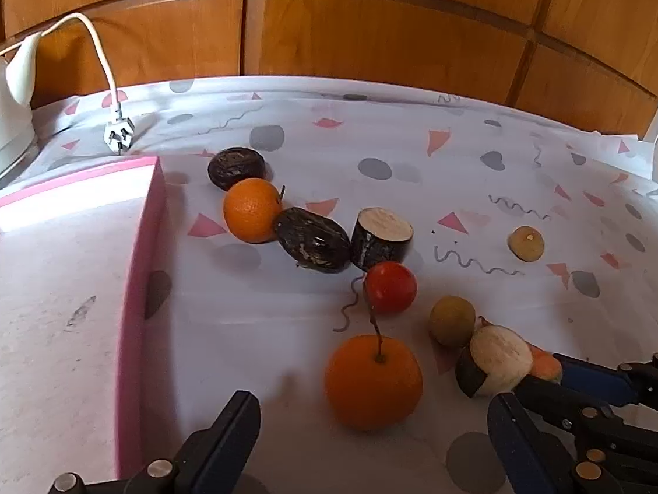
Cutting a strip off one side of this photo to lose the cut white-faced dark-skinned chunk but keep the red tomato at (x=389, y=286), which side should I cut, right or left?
right
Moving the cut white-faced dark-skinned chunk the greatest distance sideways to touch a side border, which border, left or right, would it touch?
left
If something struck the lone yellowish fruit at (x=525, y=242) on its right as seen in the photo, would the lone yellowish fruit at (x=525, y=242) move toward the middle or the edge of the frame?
the middle
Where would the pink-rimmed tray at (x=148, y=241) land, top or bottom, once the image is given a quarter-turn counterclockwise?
bottom
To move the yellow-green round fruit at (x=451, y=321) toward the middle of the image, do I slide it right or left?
left
